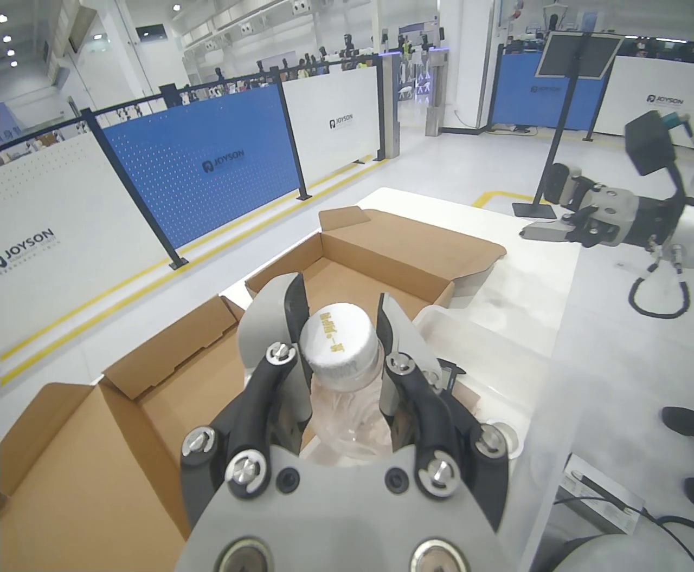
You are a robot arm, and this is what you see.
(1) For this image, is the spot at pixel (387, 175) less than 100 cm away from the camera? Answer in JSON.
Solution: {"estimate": false}
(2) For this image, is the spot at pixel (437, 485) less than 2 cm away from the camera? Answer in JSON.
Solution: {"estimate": false}
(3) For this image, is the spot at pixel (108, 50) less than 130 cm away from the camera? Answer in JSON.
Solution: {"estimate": false}
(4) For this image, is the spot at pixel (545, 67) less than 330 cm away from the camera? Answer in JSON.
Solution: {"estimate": true}
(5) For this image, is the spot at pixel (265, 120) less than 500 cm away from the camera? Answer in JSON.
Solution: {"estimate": true}
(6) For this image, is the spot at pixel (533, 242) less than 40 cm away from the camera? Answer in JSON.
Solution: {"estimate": false}
